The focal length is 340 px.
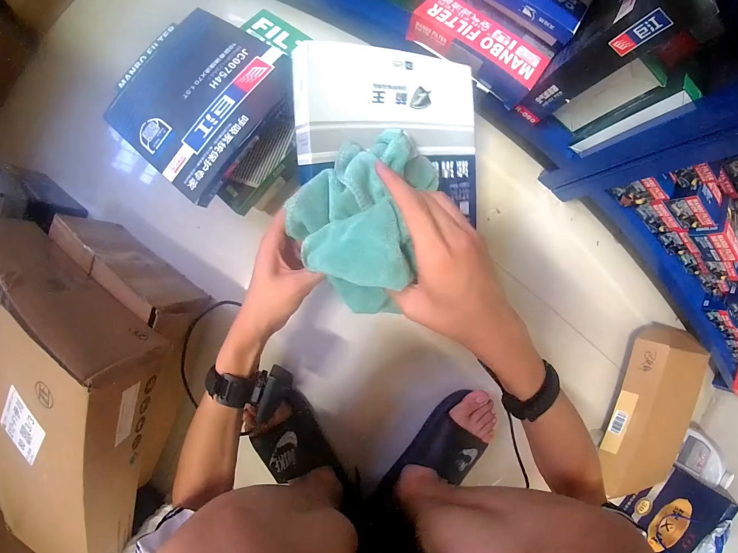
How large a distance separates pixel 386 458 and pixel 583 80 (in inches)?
25.95

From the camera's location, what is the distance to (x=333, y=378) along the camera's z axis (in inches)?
21.19

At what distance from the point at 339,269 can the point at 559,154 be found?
42.1 cm

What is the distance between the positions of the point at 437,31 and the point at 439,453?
62.3 cm

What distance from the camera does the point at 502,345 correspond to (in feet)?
0.880

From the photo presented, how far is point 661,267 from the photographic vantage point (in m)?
0.503

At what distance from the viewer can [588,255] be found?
554 millimetres

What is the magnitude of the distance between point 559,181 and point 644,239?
20.8 cm

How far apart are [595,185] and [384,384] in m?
0.486

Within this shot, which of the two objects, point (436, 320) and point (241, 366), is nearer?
point (436, 320)

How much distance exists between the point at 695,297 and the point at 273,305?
798 millimetres

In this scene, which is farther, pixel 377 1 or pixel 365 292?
pixel 377 1

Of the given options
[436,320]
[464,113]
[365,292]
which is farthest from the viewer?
[464,113]

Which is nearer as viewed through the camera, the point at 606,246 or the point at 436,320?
the point at 436,320

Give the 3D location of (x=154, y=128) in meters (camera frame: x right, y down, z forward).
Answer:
(-0.275, -0.184, 0.336)

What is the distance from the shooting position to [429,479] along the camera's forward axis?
1.434 ft

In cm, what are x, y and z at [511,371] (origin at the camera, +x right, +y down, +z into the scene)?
(12.5, 8.5, 27.5)

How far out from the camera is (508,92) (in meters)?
0.383

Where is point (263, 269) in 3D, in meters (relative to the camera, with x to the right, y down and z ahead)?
(-0.105, -0.007, 0.325)

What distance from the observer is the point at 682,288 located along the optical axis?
49.0cm

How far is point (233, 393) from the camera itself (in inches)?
12.69

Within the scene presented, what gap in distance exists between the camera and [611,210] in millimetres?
478

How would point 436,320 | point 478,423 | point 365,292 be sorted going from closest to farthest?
point 436,320, point 365,292, point 478,423
